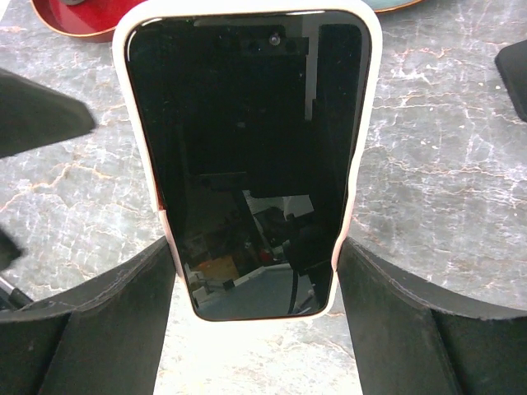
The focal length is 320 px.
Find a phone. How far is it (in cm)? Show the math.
Pixel: (249, 96)
Edge pixels: (143, 162), (359, 159)
Span in pixels = sqrt((359 - 143)^2 + (162 - 159)^2) = 216 px
True span ≈ 7.4 cm
Depth = focal length * true span / span in pixels = 320 * 7.4 / 216 = 11.0 cm
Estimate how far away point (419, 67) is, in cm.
30.3
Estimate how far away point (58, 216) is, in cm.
41.1
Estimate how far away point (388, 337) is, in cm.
8.8
